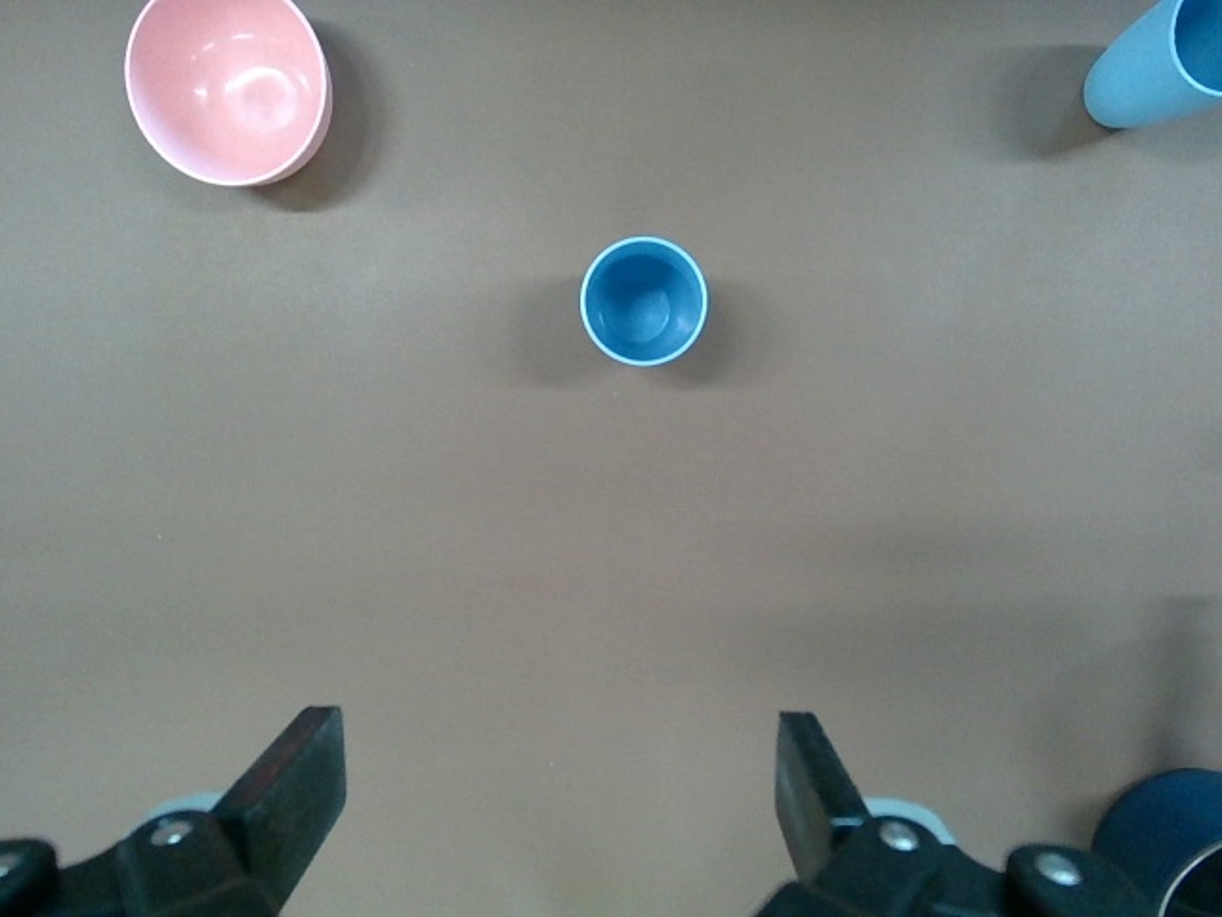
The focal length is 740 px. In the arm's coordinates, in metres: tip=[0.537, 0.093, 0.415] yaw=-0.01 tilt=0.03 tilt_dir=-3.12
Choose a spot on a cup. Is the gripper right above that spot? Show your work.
Cup: at (642, 287)
Spot straight below the gripper: (612, 475)
Gap right in the image ≈ 0.024 m
Gap up in the image ≈ 0.142 m
Image right, in the arm's axes = (cos(yaw), sin(yaw)) = (cos(-0.01), sin(-0.01)) = (1.000, -0.010)
Image up, in the arm's axes = (-sin(yaw), cos(yaw)) = (0.010, 1.000)
Move = gap right × image right + gap up × image up = 0.024 × (1.000, -0.010) + 0.142 × (0.010, 1.000) = (0.025, 0.142) m
New position = tip + move = (0.537, 0.093) + (0.025, 0.142) = (0.562, 0.235) m
Length of the move = √(0.025² + 0.142²) = 0.144 m
Lined up (within 0.02 m)? 0.144 ≥ 0.02, so no
